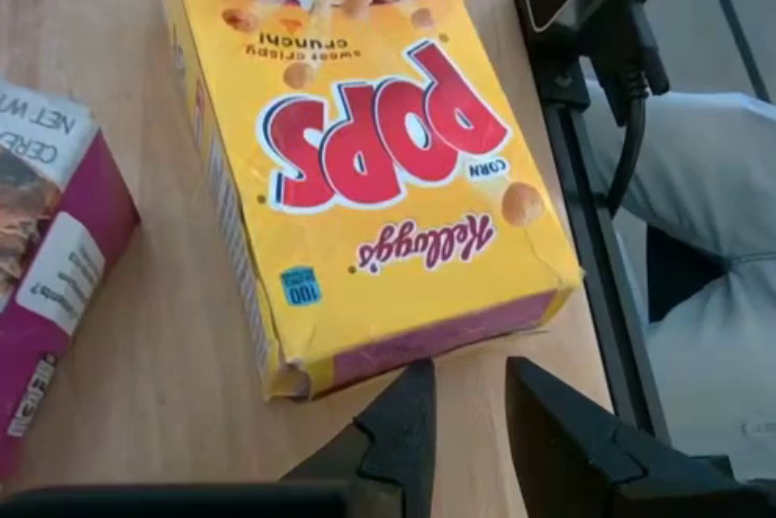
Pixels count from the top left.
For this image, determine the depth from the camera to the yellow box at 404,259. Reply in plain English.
Approximately 10.5 cm.
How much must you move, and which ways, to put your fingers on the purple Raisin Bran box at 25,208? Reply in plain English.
Shift 7.7 cm to the left, 3.9 cm up and 1.3 cm back.
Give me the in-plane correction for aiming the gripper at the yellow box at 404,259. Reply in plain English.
That's 1.3 cm to the left and 2.5 cm up.
